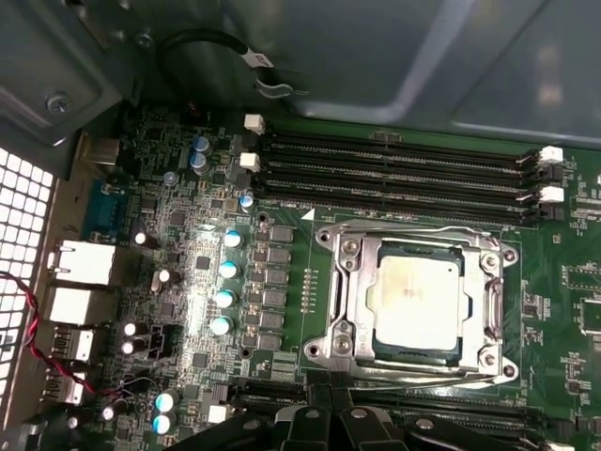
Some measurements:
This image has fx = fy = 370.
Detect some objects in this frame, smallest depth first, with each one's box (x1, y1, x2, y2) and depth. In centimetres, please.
- black cable: [156, 29, 249, 112]; 14.2 cm
- silver ethernet port: [47, 285, 118, 326]; 15.3 cm
- silver ethernet port: [50, 240, 140, 287]; 15.4 cm
- blue cylindrical capacitor: [152, 412, 176, 435]; 16.4 cm
- black RAM slot: [352, 391, 549, 428]; 17.3 cm
- blue cylindrical capacitor: [218, 260, 240, 279]; 17.6 cm
- blue cylindrical capacitor: [223, 230, 243, 249]; 17.9 cm
- blue cylindrical capacitor: [239, 194, 255, 213]; 18.2 cm
- blue cylindrical capacitor: [190, 151, 210, 176]; 18.6 cm
- blue cylindrical capacitor: [193, 134, 212, 156]; 18.8 cm
- black RAM slot: [255, 186, 525, 226]; 19.0 cm
- black RAM slot: [261, 167, 520, 208]; 19.1 cm
- green motherboard: [84, 107, 601, 451]; 19.1 cm
- black RAM slot: [263, 152, 521, 189]; 19.2 cm
- black RAM slot: [266, 132, 523, 170]; 19.3 cm

